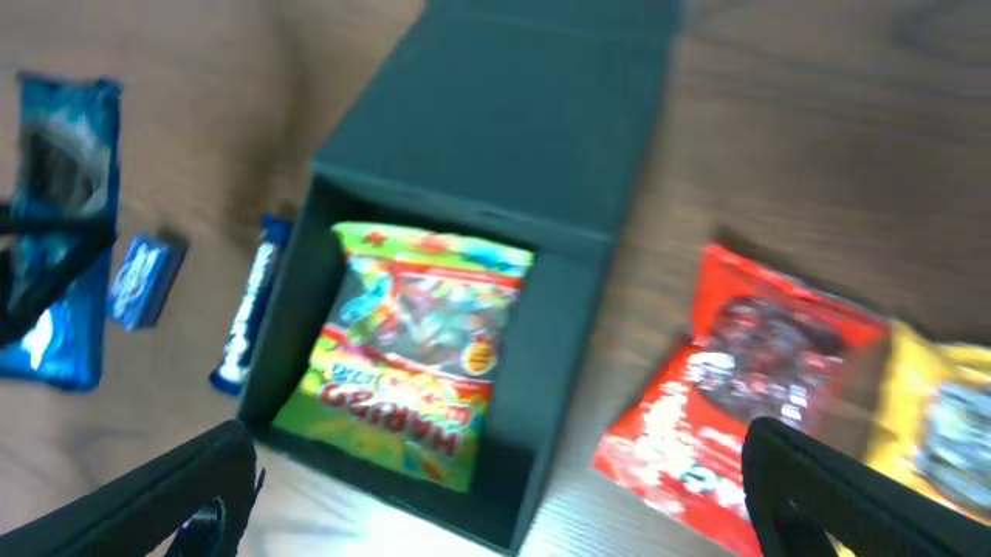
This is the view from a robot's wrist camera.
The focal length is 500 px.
Which would a vertical shutter slit moving right-to-left across the frame expose last, the red packet at (776, 331) or the blue packet at (70, 109)?
Answer:
the blue packet
If the red packet at (776, 331) were pushed sideways toward the image's nearest edge, would it go left or right?
Answer:
right
